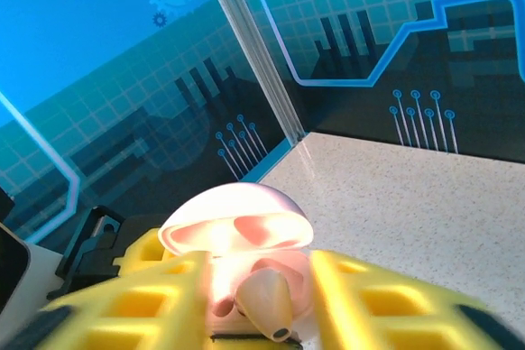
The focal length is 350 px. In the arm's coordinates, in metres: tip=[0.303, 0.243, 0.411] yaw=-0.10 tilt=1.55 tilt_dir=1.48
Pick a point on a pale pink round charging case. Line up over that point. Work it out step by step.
Pale pink round charging case: pixel (252, 227)
Where the gripper would land: (265, 274)
Gap right in the image ≈ -0.001 m
Gap up in the image ≈ 0.013 m
Image right, in the arm's axes = (cos(yaw), sin(yaw)) = (cos(-0.10), sin(-0.10)) = (0.995, -0.100)
Image up, in the arm's axes = (-sin(yaw), cos(yaw)) = (0.100, 0.995)
Move = gap right × image right + gap up × image up = -0.001 × (0.995, -0.100) + 0.013 × (0.100, 0.995) = (0.000, 0.013) m
Target = tip + move = (0.303, 0.243) + (0.000, 0.013) = (0.303, 0.256) m
Length of the move = √(0.000² + 0.013²) = 0.013 m
Lined up already (within 0.02 m)? 0.013 < 0.02, so yes
